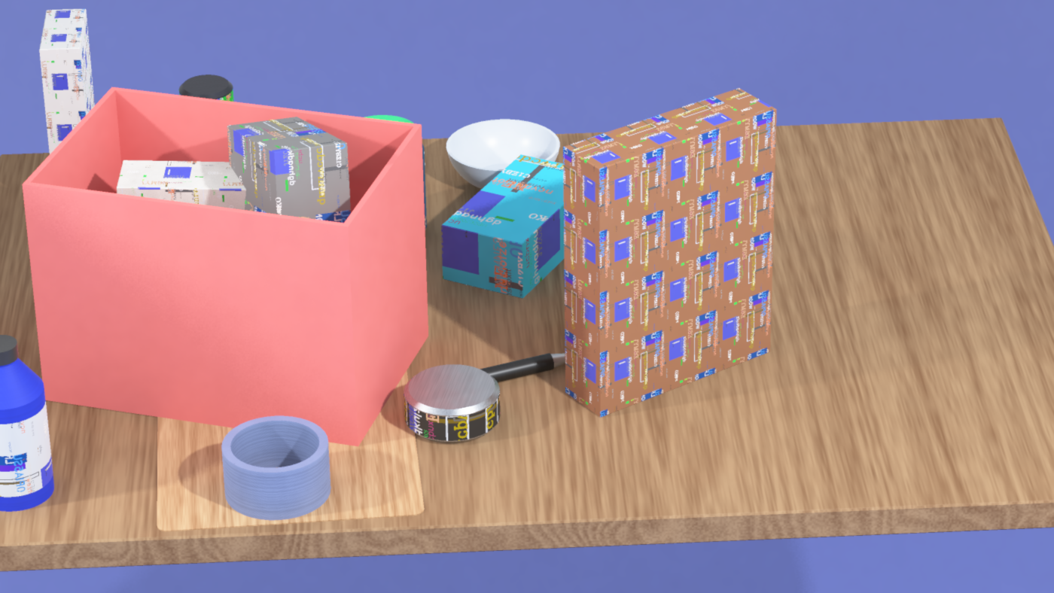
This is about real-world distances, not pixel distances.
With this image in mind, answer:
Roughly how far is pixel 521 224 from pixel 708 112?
0.295 m

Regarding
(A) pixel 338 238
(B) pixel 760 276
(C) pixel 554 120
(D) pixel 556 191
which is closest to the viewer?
(A) pixel 338 238

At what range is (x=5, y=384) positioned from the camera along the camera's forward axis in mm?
2722

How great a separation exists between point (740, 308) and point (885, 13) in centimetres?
288.1

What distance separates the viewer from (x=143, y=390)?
2.889m

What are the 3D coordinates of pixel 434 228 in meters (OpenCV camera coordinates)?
(-0.092, -0.067, 3.202)

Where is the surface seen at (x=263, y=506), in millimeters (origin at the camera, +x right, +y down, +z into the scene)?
(-224, 178, 2745)

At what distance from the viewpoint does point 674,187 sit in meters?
2.827

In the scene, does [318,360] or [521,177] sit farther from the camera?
[521,177]

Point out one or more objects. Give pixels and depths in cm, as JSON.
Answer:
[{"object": "box", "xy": [668, 250], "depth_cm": 285.3}]

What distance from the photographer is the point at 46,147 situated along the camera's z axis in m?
5.330

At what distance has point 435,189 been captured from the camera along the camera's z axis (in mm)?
3275

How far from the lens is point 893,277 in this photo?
3104 millimetres

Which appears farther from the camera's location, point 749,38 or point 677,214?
point 749,38

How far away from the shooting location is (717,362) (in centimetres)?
294.9

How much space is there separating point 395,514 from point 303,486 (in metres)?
0.082

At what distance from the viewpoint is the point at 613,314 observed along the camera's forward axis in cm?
284.5

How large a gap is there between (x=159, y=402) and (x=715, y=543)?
153.3cm
